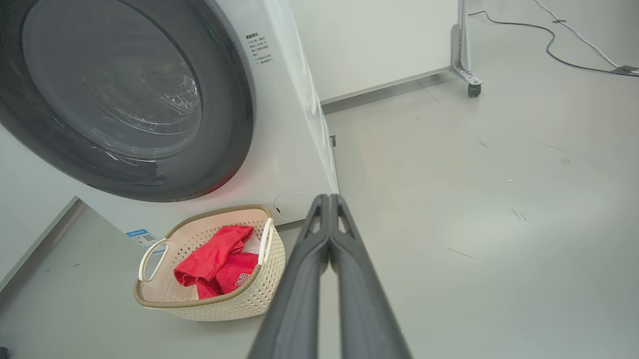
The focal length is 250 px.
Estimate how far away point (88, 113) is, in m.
0.46
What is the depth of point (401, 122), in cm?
91.4
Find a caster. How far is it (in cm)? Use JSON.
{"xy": [473, 89], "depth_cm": 88.5}
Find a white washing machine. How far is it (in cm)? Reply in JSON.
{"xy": [158, 96], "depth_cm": 45.6}
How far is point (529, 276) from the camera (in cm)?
42.1
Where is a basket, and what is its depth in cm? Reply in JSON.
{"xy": [160, 293], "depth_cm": 50.3}
